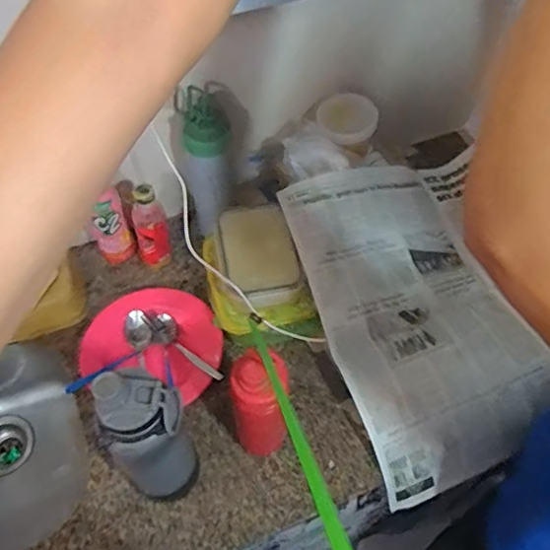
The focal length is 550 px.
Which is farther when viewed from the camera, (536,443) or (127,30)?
(536,443)

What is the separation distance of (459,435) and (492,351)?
0.436 ft

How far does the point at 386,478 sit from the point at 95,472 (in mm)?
412

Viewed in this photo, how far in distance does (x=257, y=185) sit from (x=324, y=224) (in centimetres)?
23.9

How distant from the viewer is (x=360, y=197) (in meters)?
0.883

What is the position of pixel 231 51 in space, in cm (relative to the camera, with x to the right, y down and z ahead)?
(-6.5, -33.3, 81.9)

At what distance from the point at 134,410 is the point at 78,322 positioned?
0.399 meters

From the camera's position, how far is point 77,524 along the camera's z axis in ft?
2.426

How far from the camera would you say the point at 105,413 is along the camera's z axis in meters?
0.546

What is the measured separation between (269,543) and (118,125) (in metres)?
0.838

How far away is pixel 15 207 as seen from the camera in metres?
0.225

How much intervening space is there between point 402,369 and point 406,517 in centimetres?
52.8

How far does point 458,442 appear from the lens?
802mm

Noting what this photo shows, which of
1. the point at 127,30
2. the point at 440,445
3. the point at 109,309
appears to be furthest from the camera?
the point at 109,309

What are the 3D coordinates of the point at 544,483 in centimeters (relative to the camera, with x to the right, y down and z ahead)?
(30.5, 23.6, 62.2)

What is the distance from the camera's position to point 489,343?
32.59 inches

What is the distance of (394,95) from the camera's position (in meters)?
1.044

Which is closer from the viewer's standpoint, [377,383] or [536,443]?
[536,443]

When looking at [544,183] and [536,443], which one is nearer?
[544,183]

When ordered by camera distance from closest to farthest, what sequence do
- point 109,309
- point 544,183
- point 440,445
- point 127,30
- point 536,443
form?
point 127,30, point 544,183, point 536,443, point 440,445, point 109,309

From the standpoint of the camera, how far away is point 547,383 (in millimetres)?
820

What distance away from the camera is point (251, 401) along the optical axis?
0.647 metres

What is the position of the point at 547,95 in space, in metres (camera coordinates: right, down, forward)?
(0.164, -0.109, 0.332)
